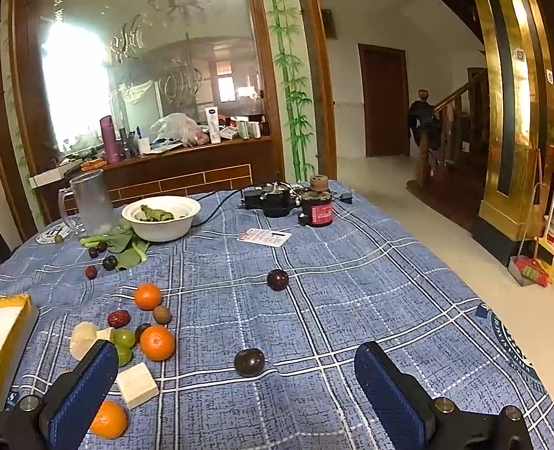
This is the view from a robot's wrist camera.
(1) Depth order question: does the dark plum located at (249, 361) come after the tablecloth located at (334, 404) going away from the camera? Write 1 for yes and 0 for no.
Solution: 1
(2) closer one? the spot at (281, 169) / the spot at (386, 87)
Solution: The spot at (281, 169) is nearer.
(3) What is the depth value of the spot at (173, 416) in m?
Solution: 0.189 m from the camera.
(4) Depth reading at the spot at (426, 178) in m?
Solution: Approximately 3.116 m.
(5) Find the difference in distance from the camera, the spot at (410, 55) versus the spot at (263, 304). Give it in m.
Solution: Roughly 3.645 m.
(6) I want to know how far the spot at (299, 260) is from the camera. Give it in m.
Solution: Around 0.426 m.
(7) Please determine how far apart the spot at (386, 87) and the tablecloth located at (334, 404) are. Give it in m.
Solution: Best guess: 5.119 m.
